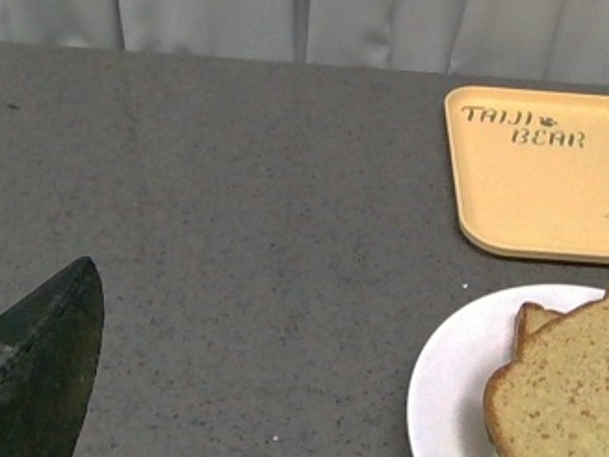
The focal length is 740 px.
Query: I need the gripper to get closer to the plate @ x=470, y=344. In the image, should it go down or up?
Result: down
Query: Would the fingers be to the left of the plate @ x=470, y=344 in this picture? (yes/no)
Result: yes
